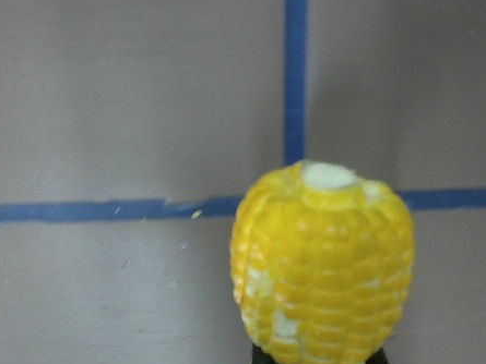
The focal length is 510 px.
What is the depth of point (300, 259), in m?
0.120
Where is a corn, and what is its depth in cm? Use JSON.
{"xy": [321, 240], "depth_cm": 12.0}
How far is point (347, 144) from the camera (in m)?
0.235
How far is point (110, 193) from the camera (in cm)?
23.8
